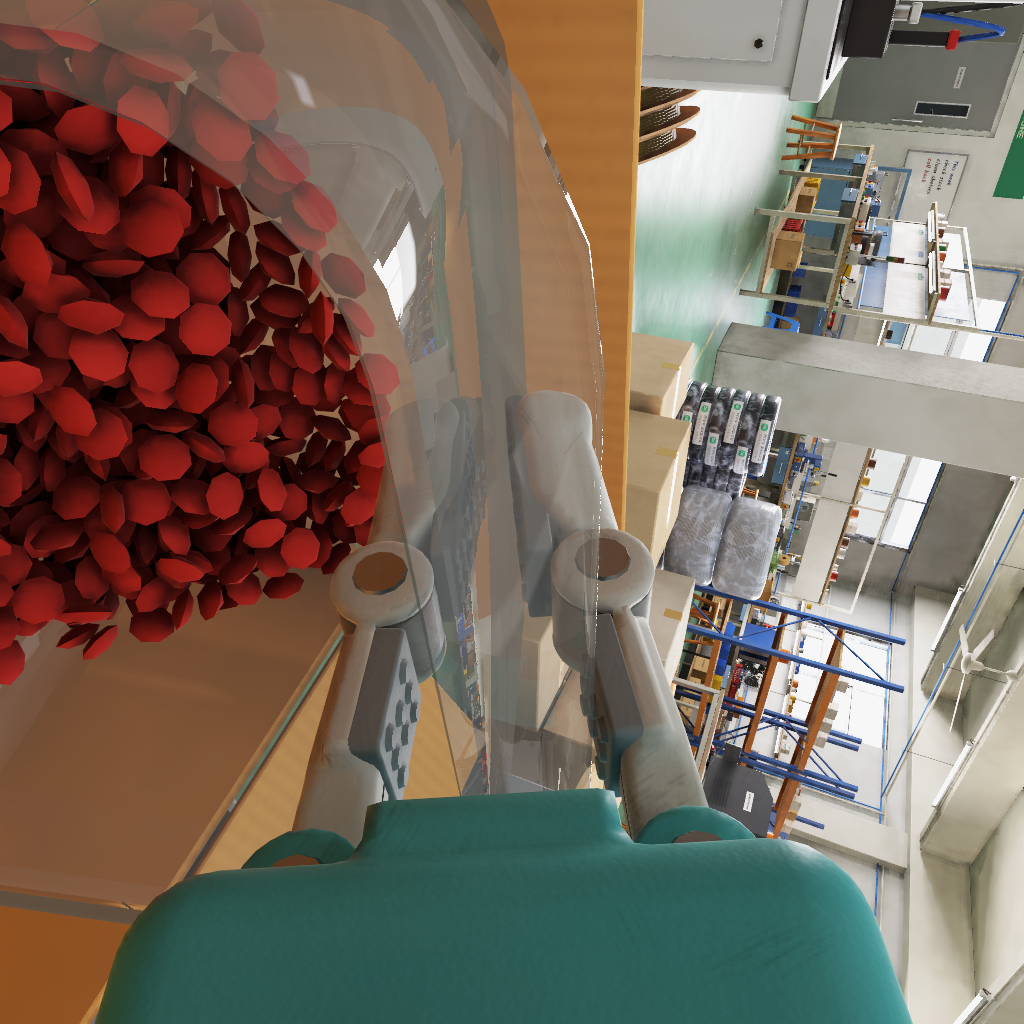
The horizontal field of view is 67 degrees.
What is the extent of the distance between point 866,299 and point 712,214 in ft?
10.115

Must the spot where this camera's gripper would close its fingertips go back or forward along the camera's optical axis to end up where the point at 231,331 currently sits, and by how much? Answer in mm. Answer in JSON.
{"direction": "forward", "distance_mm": 38}

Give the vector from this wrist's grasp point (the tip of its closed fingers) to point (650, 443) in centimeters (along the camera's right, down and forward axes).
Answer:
(44.4, -21.2, 233.4)

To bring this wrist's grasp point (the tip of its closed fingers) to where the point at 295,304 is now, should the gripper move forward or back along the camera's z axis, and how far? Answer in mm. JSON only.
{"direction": "forward", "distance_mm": 34}

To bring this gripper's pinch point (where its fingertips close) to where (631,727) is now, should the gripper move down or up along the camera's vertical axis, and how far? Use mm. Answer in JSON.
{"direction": "down", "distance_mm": 28}

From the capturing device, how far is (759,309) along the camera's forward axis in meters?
9.307

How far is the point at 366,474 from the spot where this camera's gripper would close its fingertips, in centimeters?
6.7

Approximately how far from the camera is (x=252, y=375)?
16.6 centimetres

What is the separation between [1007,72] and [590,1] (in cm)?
1158.3

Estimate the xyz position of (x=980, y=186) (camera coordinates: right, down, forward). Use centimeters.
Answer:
(581.9, -404.3, 958.1)

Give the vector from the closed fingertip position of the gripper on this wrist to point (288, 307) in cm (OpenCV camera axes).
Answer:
(-4.2, -3.5, 3.4)

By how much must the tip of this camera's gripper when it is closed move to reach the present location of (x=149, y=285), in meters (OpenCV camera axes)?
(-0.062, -0.035, 0.018)

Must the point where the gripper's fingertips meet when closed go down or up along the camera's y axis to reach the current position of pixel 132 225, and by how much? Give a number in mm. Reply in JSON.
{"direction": "up", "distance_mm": 43}

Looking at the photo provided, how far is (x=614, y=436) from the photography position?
0.865 ft

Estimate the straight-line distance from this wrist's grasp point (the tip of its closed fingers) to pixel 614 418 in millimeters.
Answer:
145

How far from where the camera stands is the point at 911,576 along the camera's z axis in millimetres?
12916

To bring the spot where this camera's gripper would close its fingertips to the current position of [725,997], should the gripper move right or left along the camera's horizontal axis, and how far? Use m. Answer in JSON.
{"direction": "right", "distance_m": 0.017}

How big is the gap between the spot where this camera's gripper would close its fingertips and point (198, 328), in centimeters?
6.9

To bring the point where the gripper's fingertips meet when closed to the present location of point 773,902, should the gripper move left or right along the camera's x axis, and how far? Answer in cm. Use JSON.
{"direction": "right", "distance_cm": 2.1}

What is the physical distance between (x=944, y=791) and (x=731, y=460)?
7.596 metres
